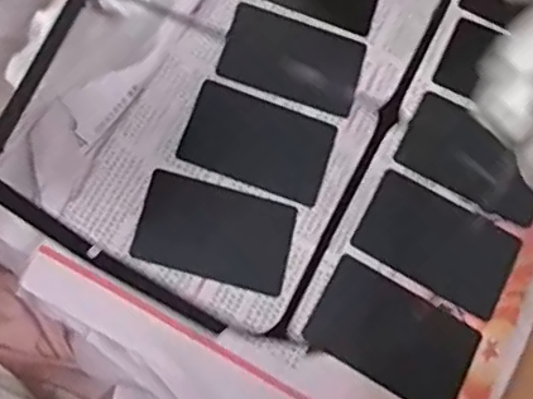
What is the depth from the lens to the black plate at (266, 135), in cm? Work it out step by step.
Edges: (189, 117), (326, 168)
Real size parallel to the image plane ~ 8.6 cm
Size in pixels = sqrt((326 - 189)**2 + (168 - 117)**2) = 146 px
Focal length ~ 710 px
Depth = focal length * real size / size in pixels = 710 * 8.6 / 146 = 41.8 cm
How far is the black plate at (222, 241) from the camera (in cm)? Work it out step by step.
Edges: (140, 213), (288, 254)
Real size parallel to the image plane ~ 8.6 cm
Size in pixels = sqrt((288 - 140)**2 + (254 - 213)**2) = 154 px
Depth = focal length * real size / size in pixels = 710 * 8.6 / 154 = 39.6 cm
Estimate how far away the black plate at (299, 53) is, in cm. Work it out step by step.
Edges: (227, 37), (357, 81)
Real size parallel to the image plane ~ 8.6 cm
Size in pixels = sqrt((357 - 227)**2 + (81 - 37)**2) = 137 px
Depth = focal length * real size / size in pixels = 710 * 8.6 / 137 = 44.6 cm
